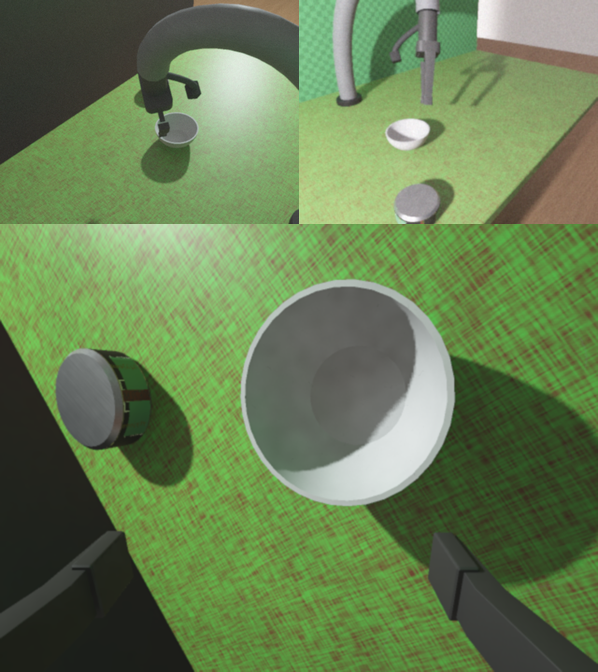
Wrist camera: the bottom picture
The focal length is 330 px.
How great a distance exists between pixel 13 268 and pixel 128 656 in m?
0.516

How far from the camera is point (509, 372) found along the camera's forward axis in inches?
6.87

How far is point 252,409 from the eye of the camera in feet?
0.654

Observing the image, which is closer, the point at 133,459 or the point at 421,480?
the point at 421,480

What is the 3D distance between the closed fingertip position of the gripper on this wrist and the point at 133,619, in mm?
526

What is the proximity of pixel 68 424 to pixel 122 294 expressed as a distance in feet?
0.400

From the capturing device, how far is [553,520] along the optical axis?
0.583ft

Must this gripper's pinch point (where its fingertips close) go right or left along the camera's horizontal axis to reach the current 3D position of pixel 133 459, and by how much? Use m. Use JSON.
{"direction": "left", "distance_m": 0.150}

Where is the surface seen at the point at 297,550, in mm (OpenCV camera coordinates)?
(-1, 78, 252)

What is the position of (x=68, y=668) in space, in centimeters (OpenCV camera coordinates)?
(-30.0, 28.8, 43.3)

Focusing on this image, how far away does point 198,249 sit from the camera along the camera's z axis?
9.59 inches

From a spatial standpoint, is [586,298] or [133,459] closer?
[586,298]

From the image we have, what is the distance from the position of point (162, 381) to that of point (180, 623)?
9.21 inches

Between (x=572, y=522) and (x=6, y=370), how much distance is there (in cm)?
77.8

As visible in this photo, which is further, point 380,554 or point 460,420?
point 380,554

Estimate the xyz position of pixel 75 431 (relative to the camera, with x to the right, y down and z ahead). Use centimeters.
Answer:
(-19.4, -1.4, 28.9)

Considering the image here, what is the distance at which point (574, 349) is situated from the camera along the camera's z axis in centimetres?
16.1

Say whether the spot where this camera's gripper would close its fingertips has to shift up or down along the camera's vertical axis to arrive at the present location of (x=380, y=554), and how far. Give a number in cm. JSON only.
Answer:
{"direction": "down", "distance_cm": 3.4}

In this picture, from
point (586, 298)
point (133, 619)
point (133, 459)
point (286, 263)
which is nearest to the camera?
point (586, 298)

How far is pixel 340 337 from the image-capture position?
0.200 m

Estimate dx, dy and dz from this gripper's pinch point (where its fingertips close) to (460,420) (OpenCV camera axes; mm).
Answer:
(99, -54, 69)

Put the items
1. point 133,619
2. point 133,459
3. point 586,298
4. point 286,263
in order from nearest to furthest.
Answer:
point 586,298
point 286,263
point 133,459
point 133,619

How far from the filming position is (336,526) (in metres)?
0.234

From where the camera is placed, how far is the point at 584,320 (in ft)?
0.518

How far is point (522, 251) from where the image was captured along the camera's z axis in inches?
6.43

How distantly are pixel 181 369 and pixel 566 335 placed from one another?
0.250 meters

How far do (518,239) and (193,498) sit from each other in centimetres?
27.8
